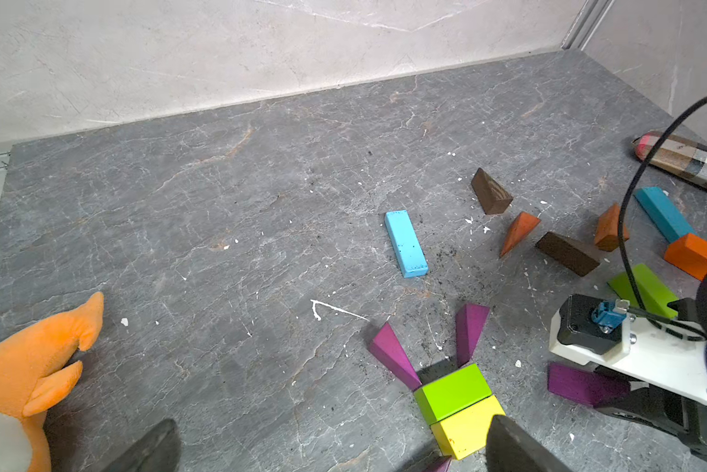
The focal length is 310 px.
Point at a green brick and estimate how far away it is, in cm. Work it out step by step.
Location: (442, 397)
Edges: (420, 408), (483, 377)
Size in the image = √((483 − 420)² + (408 − 377)²) = 70 px
True size ≈ 6.5 cm
Depth = focal length × true size ÷ size in the image = 310 × 6.5 ÷ 70 = 28.8 cm
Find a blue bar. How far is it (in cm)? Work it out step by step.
Location: (405, 244)
Edges: (394, 211), (417, 276)
Size in the image = √((417 − 394)² + (276 − 211)²) = 69 px
True size ≈ 8.9 cm
Depth = focal length × true size ÷ size in the image = 310 × 8.9 ÷ 69 = 40.0 cm
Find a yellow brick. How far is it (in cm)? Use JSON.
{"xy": [460, 432], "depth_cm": 26.5}
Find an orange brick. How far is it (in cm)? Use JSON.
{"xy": [690, 254], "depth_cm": 38.4}
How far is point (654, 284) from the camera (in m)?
0.351
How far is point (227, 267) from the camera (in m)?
0.366
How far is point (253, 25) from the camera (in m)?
0.474
